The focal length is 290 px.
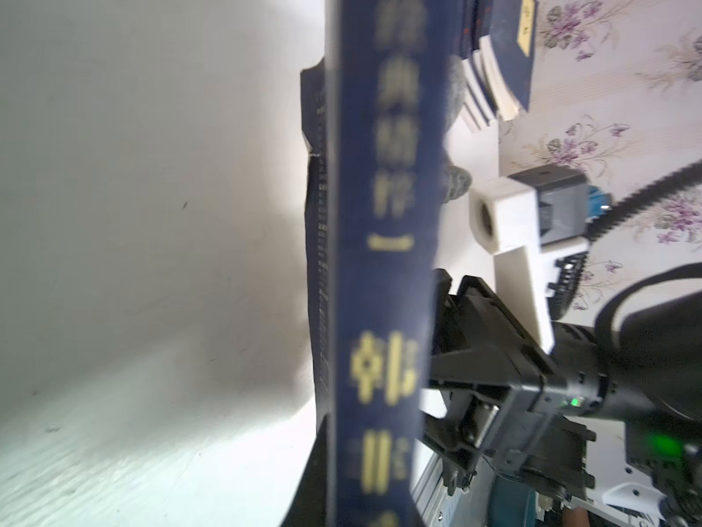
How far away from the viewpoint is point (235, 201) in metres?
0.148

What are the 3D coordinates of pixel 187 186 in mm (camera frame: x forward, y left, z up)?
(131, 72, 32)

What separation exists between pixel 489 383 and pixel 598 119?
62.1cm

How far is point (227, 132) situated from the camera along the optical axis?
0.143m

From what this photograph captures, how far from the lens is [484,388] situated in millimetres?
155

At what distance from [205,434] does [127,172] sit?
0.114 meters

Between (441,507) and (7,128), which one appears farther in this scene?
(441,507)

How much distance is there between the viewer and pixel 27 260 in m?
0.095

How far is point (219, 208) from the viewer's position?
14.2cm

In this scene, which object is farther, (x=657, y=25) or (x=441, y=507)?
(x=657, y=25)

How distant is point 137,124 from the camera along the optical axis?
0.115m

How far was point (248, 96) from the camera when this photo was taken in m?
0.151

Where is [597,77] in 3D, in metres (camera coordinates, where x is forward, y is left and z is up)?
(0.519, -0.442, 0.311)

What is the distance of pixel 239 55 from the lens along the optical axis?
14.6 centimetres

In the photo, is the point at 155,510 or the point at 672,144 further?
the point at 672,144

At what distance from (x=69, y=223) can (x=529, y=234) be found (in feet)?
0.596

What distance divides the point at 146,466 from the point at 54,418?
4.1 cm

